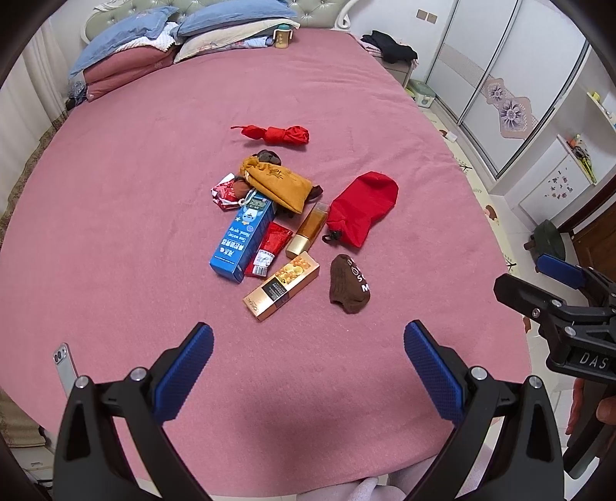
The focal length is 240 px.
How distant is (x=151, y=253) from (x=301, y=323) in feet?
1.027

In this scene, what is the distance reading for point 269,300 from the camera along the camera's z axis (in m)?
0.339

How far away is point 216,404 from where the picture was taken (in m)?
0.298

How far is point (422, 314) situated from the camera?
0.380 metres

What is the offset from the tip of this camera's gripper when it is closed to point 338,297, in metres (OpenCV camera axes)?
(0.047, 0.027, 0.235)

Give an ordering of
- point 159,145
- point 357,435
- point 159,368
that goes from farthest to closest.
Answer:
point 159,145, point 357,435, point 159,368

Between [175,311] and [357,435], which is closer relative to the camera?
[357,435]

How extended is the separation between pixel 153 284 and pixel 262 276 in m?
0.209

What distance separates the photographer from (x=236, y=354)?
335mm

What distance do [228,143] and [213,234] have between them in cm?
25.7

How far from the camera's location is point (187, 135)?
525 mm

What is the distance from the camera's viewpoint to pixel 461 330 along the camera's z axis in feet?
1.211

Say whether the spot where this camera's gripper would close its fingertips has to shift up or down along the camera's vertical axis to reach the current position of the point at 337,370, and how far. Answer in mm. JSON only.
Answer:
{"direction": "down", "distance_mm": 139}

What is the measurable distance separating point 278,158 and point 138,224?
33.3 cm

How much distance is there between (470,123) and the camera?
4.208ft

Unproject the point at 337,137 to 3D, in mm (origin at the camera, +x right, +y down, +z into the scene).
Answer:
(73, -306, 545)

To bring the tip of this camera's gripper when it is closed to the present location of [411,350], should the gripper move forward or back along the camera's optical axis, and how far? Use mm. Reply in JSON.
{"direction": "back", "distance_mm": 27}

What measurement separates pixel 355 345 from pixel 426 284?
17.8cm

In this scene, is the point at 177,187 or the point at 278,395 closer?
the point at 278,395

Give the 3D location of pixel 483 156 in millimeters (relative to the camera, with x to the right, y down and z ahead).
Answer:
(1264, -736, 1253)

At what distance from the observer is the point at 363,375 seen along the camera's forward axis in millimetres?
335

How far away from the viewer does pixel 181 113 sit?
575mm

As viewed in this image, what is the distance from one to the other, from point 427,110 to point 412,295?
6.674 feet

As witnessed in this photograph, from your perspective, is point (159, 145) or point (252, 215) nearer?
point (252, 215)

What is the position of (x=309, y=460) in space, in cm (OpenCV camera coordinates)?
(0.1, 31.7, 27.0)

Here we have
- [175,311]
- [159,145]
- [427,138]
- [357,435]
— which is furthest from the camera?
[427,138]

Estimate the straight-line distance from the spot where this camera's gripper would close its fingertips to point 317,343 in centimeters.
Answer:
24.2
